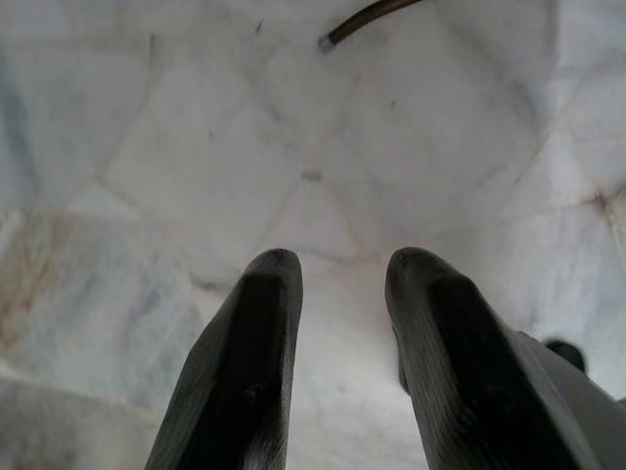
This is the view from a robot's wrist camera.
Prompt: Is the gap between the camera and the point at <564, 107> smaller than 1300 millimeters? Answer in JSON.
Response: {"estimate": true}

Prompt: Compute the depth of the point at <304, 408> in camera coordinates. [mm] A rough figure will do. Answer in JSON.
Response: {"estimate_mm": 674}

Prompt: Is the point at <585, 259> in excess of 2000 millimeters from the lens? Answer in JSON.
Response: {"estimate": false}

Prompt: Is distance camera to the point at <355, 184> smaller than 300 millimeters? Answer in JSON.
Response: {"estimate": false}

